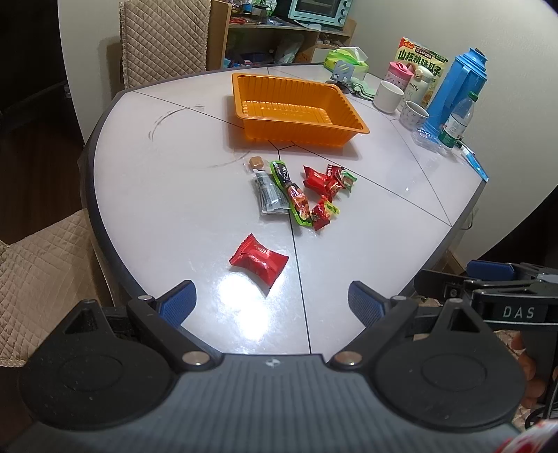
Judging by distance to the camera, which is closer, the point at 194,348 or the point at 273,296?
the point at 194,348

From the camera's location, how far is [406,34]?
105.9cm

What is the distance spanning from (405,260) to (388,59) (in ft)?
4.66

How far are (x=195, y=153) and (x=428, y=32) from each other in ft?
4.72

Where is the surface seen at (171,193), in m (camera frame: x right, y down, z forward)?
(-0.160, -0.042, 0.391)

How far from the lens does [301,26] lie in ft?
3.70

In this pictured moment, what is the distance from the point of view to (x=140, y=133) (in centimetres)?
45.9

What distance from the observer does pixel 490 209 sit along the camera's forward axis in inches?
41.76

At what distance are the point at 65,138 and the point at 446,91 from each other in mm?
2186

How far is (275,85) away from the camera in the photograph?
0.58m

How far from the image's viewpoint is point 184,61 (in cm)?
107.4

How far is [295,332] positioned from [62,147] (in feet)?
6.22

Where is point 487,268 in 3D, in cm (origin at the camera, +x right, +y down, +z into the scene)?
(21.4, 4.9, 19.0)

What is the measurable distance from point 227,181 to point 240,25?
98.0 cm

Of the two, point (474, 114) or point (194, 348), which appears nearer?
point (194, 348)

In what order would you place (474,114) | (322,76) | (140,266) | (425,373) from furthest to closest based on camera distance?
1. (474,114)
2. (322,76)
3. (140,266)
4. (425,373)

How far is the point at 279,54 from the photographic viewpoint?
1.42 m

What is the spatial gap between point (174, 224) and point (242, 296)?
143mm

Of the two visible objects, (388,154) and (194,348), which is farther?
(388,154)

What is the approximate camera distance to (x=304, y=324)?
31.5 cm

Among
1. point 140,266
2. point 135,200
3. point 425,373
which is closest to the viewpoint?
point 425,373

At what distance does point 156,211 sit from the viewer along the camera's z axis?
0.37 meters

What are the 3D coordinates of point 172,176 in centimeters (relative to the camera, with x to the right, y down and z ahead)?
(-16.8, -7.4, 41.2)
